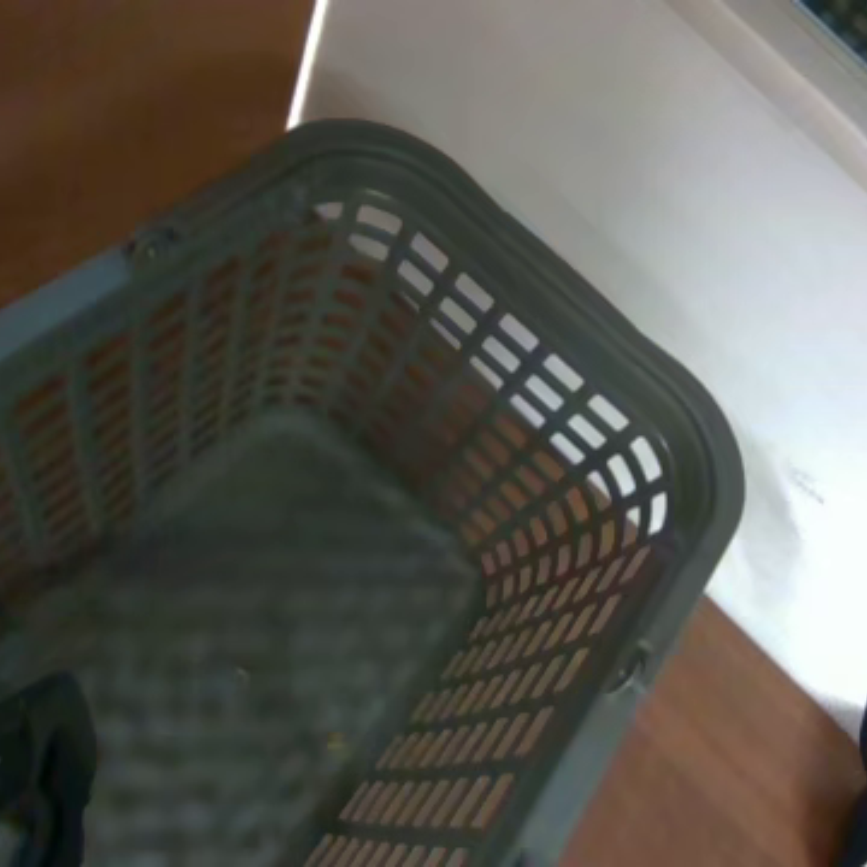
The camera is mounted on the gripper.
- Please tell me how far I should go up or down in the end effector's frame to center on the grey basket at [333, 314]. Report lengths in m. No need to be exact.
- The gripper should go 0.08 meters down.
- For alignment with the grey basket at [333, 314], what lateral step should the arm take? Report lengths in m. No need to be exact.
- That's 0.10 meters to the left.
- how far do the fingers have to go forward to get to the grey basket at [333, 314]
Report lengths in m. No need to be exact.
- About 0.43 meters along the axis.
